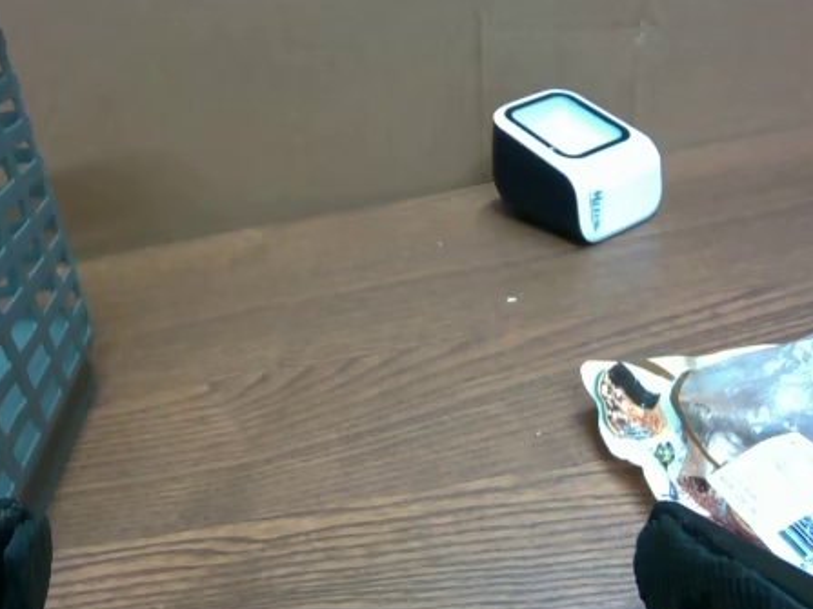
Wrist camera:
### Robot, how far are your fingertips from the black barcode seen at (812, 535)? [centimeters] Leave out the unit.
21.8

